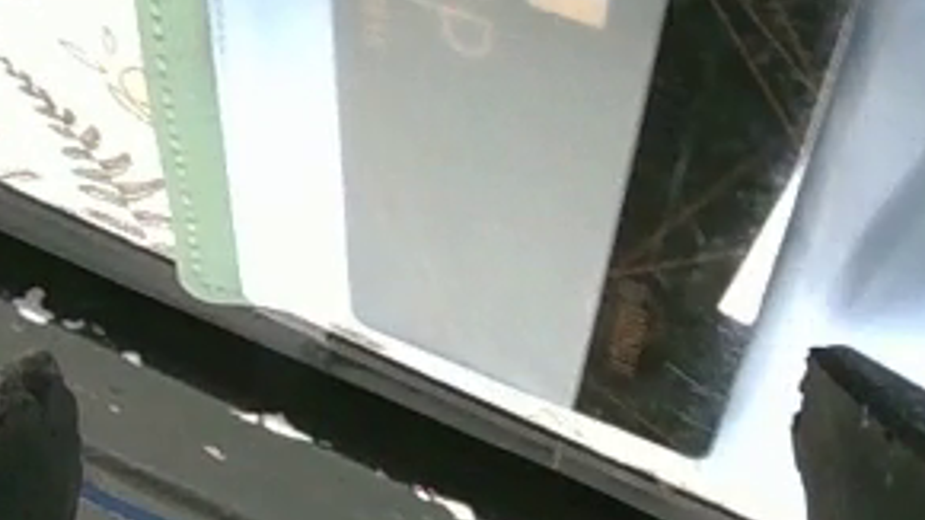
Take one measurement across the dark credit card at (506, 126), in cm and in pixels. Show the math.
True size: about 5.2 cm
Endpoints: (339, 73), (770, 211)
Size in the image = sqrt((770 - 339)^2 + (211 - 73)^2) = 453 px
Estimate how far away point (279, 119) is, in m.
0.18
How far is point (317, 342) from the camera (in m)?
0.23
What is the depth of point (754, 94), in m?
0.14
